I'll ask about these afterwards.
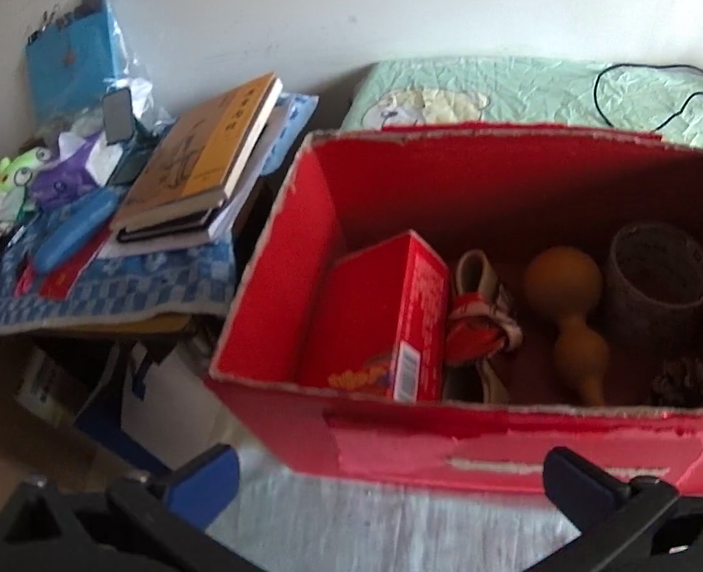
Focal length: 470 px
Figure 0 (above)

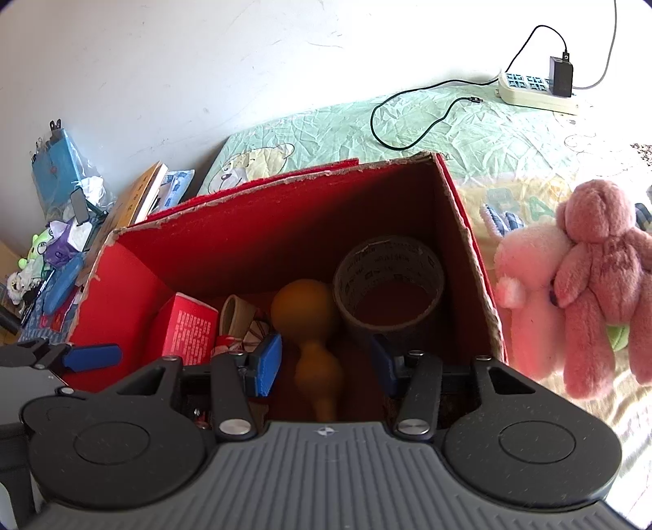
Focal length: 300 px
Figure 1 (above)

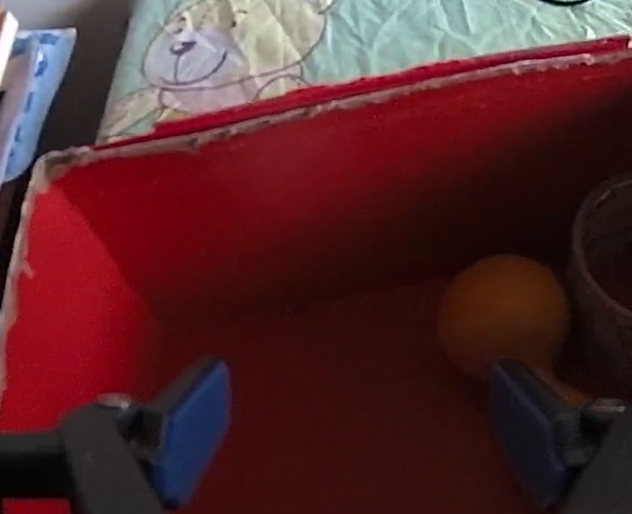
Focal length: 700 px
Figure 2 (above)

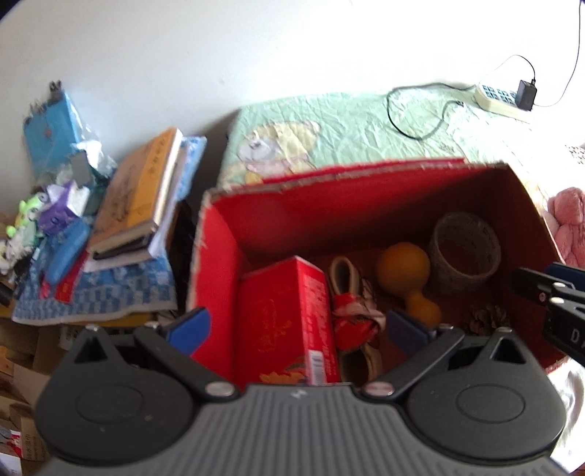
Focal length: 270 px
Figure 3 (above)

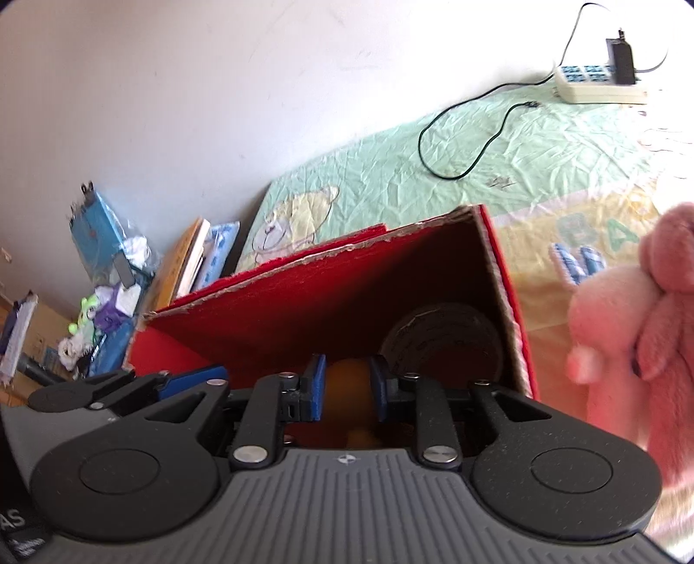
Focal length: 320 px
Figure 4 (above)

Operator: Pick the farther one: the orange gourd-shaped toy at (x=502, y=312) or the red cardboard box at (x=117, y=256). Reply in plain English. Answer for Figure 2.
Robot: Probably the red cardboard box.
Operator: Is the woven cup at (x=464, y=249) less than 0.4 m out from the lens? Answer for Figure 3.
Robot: Yep.
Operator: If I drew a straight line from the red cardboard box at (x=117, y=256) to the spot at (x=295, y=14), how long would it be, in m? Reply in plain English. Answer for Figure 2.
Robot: 0.273 m
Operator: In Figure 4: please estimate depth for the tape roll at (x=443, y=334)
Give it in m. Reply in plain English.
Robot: The depth is 0.226 m.
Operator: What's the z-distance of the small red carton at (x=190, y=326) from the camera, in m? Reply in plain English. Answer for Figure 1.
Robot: Roughly 0.229 m.
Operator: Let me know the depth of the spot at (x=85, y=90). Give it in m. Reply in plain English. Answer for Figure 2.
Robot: It's 0.715 m away.
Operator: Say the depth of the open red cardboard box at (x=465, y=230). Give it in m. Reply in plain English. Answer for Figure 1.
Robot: That's 0.132 m.
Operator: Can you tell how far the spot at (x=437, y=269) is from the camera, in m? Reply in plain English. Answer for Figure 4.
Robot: Roughly 0.181 m.
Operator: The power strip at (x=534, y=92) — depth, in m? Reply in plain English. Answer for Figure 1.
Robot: The depth is 0.364 m.
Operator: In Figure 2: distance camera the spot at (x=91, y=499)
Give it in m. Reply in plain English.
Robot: I'd estimate 0.076 m.
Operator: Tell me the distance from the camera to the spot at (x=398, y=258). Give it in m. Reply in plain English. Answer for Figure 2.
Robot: I'd say 0.321 m.
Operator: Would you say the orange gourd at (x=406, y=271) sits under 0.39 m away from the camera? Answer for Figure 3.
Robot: Yep.
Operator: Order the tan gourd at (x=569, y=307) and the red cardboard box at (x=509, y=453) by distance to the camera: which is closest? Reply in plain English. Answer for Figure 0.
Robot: The red cardboard box is nearer the lens.
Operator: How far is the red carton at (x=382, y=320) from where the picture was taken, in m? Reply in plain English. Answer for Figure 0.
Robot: That's 0.270 m.
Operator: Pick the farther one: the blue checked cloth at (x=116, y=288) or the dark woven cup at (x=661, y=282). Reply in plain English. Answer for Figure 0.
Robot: The blue checked cloth.
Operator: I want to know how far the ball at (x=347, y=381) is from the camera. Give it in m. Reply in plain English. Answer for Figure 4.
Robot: It's about 0.209 m away.
